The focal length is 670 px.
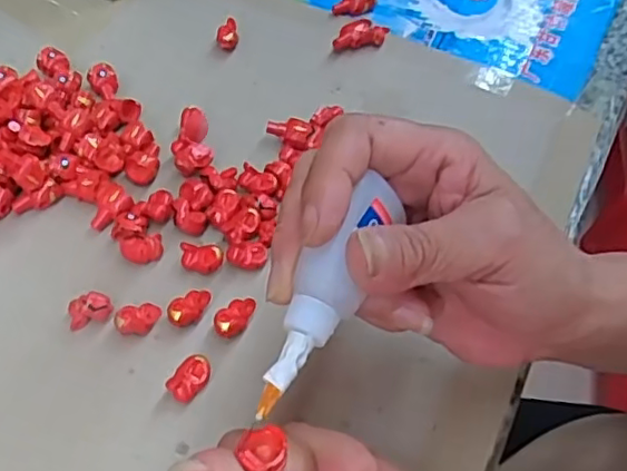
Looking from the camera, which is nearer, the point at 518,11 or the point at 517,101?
the point at 517,101

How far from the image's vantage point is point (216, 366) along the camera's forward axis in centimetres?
30.4

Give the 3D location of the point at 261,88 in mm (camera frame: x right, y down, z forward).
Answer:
(-33, -91, 410)

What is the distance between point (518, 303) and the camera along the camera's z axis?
24.1cm

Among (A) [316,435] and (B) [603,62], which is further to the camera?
(B) [603,62]

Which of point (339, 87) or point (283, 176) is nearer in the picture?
point (283, 176)

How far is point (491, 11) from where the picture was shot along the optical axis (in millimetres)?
472

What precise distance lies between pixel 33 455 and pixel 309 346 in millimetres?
135

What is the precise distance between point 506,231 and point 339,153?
0.197ft

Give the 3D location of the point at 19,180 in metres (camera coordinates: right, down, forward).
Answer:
(-0.151, -0.028, 0.326)

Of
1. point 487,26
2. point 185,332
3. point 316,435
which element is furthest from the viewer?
point 487,26

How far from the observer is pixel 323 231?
219 mm

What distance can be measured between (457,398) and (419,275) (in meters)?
0.111

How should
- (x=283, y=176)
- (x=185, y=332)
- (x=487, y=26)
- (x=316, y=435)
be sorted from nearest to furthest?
(x=316, y=435) < (x=185, y=332) < (x=283, y=176) < (x=487, y=26)

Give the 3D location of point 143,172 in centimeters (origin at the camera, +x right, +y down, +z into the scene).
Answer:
(-9.2, -3.4, 35.0)

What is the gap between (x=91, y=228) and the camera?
0.335m

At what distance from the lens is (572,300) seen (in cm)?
25.3

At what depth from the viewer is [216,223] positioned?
1.118 ft

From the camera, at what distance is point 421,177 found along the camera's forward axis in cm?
24.7

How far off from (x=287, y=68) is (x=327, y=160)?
211 millimetres

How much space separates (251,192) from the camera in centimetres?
35.2

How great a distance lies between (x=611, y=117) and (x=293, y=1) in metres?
0.217

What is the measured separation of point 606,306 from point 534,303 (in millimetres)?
39
